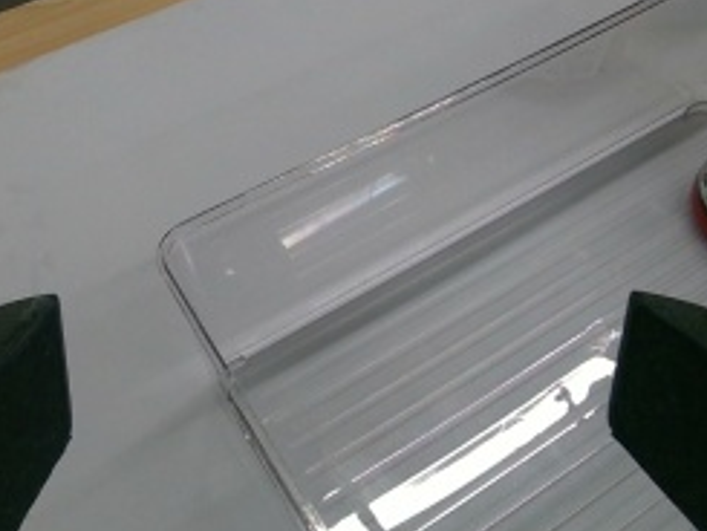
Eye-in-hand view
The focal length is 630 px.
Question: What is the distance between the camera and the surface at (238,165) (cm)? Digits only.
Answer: 28.1

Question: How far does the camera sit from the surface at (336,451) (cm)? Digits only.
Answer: 20.5

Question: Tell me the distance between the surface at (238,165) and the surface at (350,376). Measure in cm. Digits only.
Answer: 11.5

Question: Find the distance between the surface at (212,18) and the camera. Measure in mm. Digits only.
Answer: 348

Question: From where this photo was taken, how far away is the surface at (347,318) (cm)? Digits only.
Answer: 23.4

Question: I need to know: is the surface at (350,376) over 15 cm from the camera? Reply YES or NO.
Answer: YES

